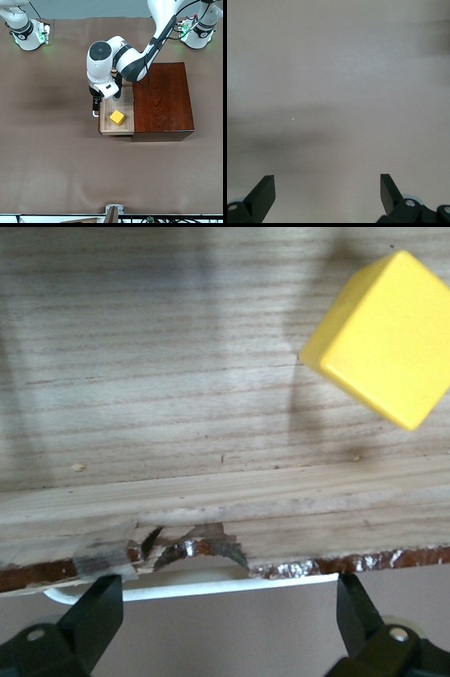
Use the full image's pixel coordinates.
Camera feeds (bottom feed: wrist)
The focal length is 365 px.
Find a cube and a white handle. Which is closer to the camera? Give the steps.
Cube: at (398, 338), depth ≈ 13.4 cm
White handle: at (213, 584), depth ≈ 18.3 cm
Comparison: 13.4 < 18.3
Closer: cube
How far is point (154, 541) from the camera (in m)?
0.153
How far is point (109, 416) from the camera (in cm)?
18.5
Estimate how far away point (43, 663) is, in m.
0.088
